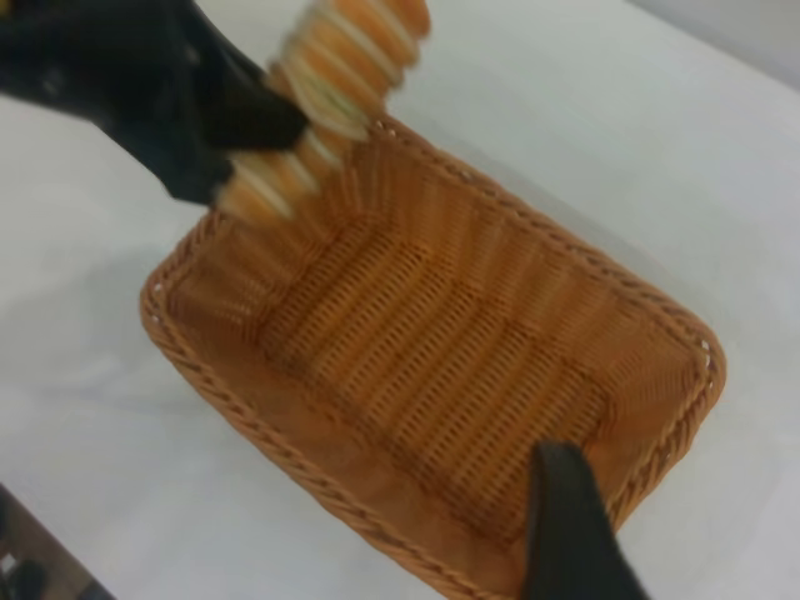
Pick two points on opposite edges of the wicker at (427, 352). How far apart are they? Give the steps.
Physical size: about 20.4 cm
Opposite edges: (314, 495), (537, 214)
Size in pixels = sqrt((537 - 314)^2 + (495 - 214)^2) = 359 px
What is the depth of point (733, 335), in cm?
49.8
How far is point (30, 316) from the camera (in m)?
0.550
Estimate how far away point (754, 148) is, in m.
0.545
